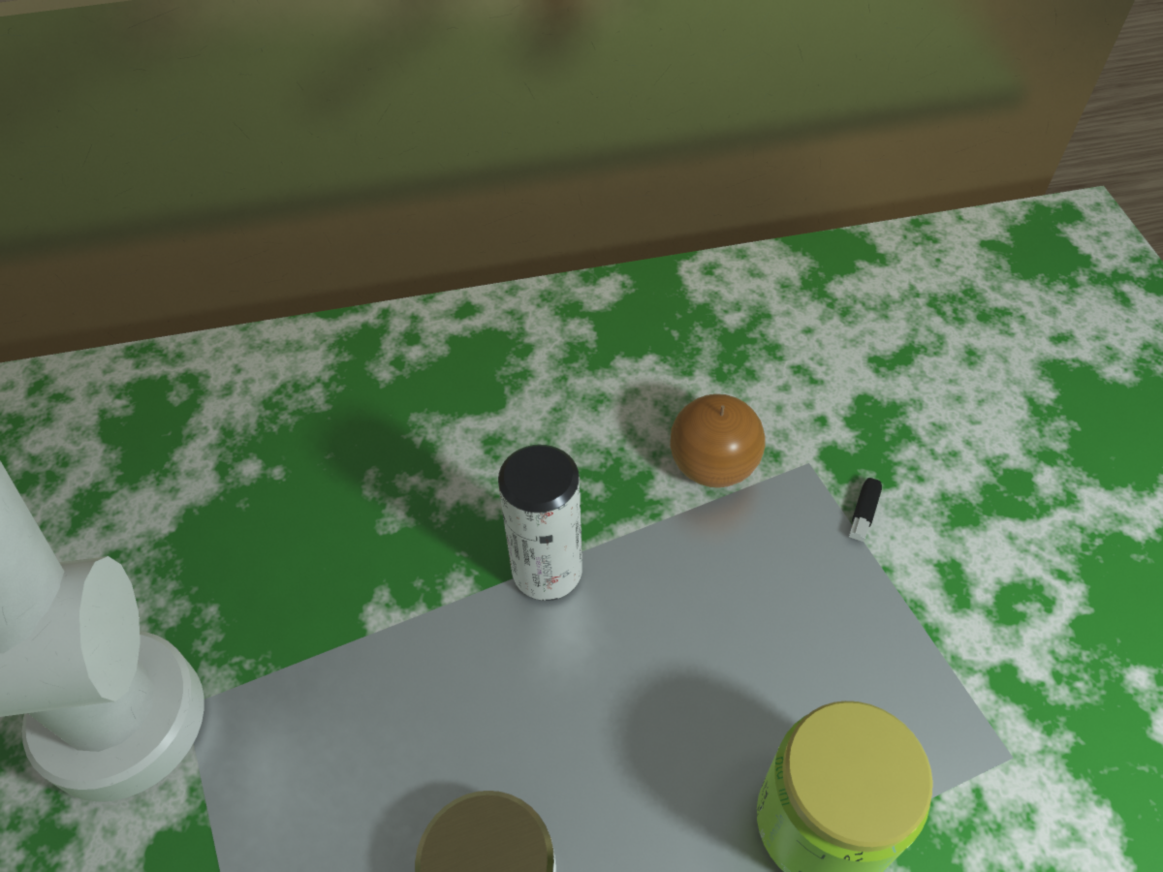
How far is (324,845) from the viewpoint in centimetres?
64.1

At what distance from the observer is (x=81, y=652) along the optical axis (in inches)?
21.23

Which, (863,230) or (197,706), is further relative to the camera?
(863,230)

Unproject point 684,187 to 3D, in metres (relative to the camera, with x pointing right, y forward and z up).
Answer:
(0.104, 0.999, 0.250)

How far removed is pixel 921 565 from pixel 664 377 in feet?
0.862

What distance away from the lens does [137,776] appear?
0.642 metres

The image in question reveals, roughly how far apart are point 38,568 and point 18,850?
9.37 inches

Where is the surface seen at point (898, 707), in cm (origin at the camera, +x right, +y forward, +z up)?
(22.0, 68.8, -18.8)

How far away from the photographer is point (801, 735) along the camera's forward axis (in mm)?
569

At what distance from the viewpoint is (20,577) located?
20.51 inches

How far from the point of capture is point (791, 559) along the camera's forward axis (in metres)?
0.757

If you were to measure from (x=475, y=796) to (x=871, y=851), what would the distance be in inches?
9.42

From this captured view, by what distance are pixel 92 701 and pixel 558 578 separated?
0.304 meters

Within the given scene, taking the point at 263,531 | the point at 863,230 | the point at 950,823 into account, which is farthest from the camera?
the point at 863,230

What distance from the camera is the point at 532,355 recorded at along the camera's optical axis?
0.881 metres

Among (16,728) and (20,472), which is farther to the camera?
(20,472)

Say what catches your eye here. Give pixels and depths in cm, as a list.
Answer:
- jar (844, 791): 55.0 cm
- can (542, 520): 64.2 cm

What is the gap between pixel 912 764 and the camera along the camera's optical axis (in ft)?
1.831
